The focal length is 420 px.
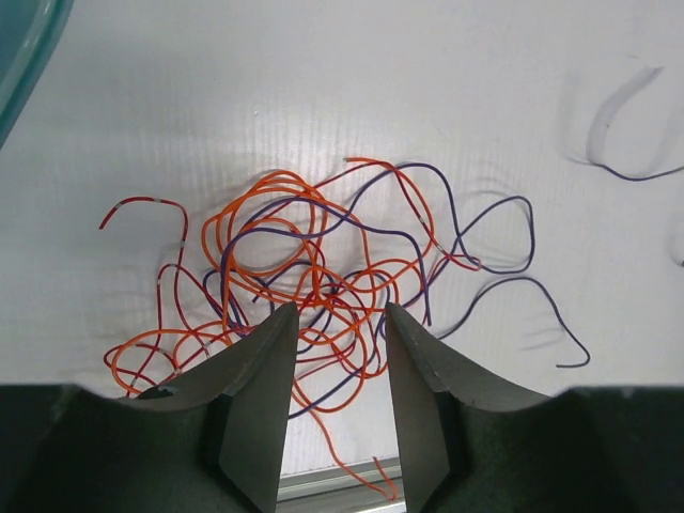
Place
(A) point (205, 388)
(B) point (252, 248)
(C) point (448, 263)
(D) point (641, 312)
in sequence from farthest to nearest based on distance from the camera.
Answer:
(D) point (641, 312), (C) point (448, 263), (B) point (252, 248), (A) point (205, 388)

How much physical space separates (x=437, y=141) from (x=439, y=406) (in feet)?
0.644

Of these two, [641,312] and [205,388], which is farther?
[641,312]

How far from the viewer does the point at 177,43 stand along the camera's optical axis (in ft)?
0.603

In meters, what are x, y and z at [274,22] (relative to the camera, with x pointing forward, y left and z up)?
(0.192, 0.025, 0.116)

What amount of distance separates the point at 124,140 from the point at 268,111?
6.7cm

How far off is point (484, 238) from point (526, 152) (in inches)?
2.30

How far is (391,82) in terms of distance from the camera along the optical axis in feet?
0.706

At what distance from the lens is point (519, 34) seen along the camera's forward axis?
0.228 m

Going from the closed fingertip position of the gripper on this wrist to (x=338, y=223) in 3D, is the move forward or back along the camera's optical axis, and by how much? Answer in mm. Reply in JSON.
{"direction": "forward", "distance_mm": 76}

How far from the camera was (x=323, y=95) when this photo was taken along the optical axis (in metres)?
0.207

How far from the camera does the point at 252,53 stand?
0.635 feet

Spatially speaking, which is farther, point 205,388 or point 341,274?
point 341,274

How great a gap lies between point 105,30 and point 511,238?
243 mm

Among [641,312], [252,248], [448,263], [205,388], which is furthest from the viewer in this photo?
[641,312]

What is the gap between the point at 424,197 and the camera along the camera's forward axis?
238 mm

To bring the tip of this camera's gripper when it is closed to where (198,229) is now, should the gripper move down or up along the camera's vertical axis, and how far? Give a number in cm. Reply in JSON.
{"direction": "up", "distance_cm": 3.7}

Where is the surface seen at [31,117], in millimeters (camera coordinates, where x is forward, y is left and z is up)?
(176, 124, 65)

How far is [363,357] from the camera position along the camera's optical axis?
254mm

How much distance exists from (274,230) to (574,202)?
0.202m

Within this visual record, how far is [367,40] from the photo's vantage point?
8.11 inches

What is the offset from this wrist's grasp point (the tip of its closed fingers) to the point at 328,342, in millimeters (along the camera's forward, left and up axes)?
(90, -2, -24)

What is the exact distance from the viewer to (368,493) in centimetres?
29.0

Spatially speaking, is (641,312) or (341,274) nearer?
(341,274)

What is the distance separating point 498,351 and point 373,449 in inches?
4.27

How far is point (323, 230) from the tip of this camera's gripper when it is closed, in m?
0.085

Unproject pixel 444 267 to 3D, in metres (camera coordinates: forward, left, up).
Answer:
(0.254, -0.071, 0.001)
